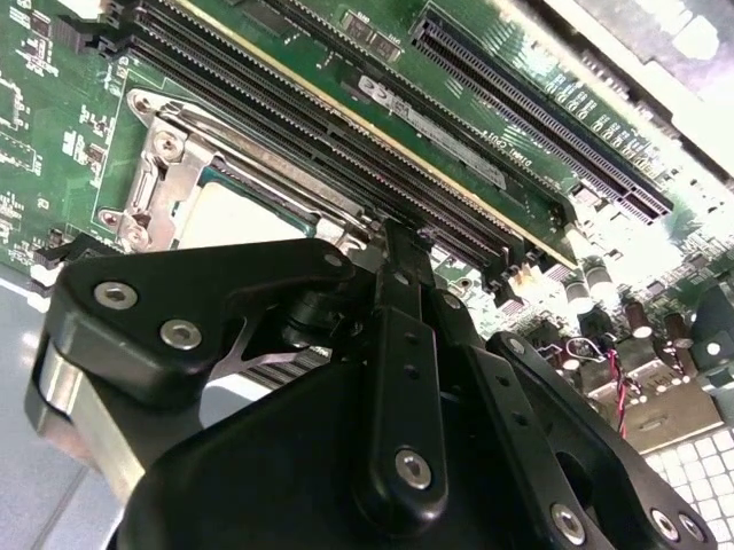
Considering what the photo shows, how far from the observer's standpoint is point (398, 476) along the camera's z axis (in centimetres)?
6.1

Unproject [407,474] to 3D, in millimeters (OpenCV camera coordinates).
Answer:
(6, 28, 61)

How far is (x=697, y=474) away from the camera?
149mm

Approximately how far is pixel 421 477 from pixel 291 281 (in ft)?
0.162

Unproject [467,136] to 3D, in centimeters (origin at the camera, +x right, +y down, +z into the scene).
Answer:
(2.9, -3.9, 13.0)

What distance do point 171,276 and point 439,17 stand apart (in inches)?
3.40

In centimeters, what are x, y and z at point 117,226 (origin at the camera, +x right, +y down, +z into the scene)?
(-9.8, -1.8, 17.8)

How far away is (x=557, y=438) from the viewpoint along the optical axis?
3.85 inches

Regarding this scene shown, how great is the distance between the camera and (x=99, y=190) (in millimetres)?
169

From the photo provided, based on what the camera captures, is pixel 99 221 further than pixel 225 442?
Yes

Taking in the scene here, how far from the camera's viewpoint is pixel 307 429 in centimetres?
7.0

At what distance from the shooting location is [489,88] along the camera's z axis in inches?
4.53

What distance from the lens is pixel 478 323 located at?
183 millimetres

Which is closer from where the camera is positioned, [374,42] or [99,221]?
[374,42]

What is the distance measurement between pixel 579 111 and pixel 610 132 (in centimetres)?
1.2

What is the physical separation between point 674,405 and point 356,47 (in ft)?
0.543

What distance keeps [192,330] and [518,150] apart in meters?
0.107

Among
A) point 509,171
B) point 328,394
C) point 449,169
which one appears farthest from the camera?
point 509,171

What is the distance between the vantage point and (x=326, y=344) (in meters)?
0.111

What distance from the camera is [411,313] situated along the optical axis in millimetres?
106

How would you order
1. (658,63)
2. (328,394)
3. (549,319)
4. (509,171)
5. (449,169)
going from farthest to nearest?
1. (549,319)
2. (509,171)
3. (449,169)
4. (328,394)
5. (658,63)

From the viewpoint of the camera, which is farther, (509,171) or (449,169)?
(509,171)
